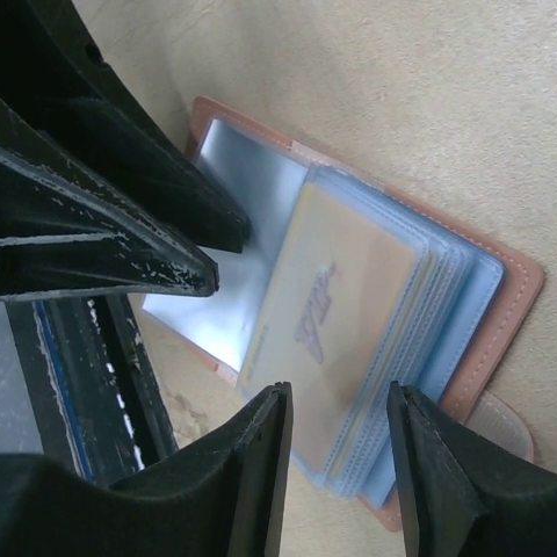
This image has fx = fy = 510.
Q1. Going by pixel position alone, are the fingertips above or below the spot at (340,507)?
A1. Above.

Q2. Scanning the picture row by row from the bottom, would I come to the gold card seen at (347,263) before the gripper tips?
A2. No.

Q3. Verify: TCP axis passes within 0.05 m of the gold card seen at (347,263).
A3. yes

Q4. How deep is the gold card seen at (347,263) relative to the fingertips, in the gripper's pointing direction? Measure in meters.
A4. Approximately 0.037 m.

